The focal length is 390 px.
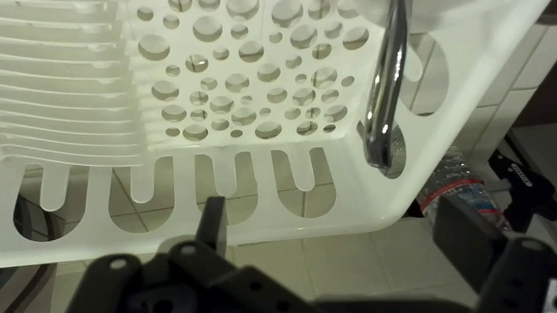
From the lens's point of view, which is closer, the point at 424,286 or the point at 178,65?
the point at 178,65

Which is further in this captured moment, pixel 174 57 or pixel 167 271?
pixel 174 57

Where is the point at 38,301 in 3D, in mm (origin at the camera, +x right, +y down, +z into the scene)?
(-265, 160, 419)

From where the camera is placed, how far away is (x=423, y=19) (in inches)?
8.76

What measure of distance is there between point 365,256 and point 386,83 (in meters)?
0.46

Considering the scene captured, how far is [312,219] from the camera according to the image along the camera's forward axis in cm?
38.3

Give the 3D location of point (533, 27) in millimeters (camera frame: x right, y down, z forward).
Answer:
(235, -119, 375)

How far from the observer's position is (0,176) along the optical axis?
0.36 m

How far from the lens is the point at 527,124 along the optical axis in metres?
2.21

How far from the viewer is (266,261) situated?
2.051 feet

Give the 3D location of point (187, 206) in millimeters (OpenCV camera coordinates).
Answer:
(-88, 48, 374)

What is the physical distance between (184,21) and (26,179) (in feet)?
0.75

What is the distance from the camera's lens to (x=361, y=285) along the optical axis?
0.60 m

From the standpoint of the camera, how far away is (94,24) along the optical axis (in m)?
0.28

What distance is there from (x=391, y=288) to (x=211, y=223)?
539 mm

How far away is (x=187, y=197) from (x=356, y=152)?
18.6 centimetres

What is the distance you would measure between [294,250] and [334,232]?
10.49 inches

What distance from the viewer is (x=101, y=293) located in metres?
0.09

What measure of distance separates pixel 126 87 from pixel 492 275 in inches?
11.45

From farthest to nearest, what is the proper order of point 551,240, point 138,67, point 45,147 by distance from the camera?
point 551,240 → point 45,147 → point 138,67

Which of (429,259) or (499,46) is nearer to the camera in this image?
(499,46)

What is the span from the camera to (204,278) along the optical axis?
99 mm

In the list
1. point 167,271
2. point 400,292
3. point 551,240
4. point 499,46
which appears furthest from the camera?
point 551,240
